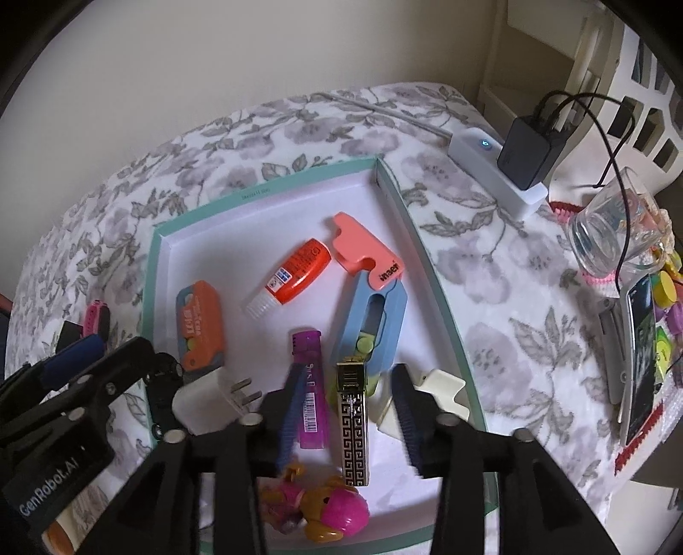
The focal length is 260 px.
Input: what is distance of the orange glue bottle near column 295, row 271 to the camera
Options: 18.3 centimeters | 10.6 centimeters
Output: 18.3 centimeters
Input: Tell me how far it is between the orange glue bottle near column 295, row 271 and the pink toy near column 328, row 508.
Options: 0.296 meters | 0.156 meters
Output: 0.156 meters
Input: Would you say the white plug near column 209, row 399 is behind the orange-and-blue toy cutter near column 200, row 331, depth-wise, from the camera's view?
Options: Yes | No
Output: No
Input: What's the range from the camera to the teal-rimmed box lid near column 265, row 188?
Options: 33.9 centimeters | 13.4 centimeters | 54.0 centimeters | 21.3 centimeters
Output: 21.3 centimeters
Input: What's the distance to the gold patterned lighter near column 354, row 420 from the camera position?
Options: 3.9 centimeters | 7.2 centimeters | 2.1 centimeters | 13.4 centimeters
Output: 13.4 centimeters
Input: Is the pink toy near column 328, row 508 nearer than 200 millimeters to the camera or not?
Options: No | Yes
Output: Yes
